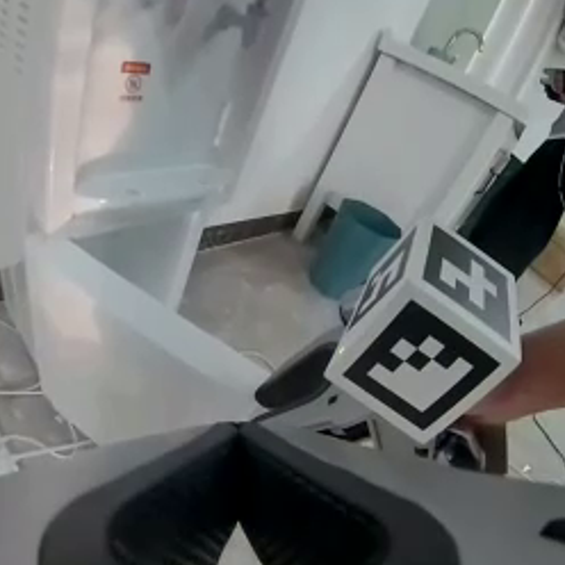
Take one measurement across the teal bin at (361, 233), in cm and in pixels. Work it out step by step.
True span ≈ 33.5 cm
Edges: (332, 296), (375, 210)
Span in pixels = √((375 - 332)² + (296 - 210)²) = 96 px
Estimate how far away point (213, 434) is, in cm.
10.0
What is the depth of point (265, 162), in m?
1.04
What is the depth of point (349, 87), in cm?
102.6
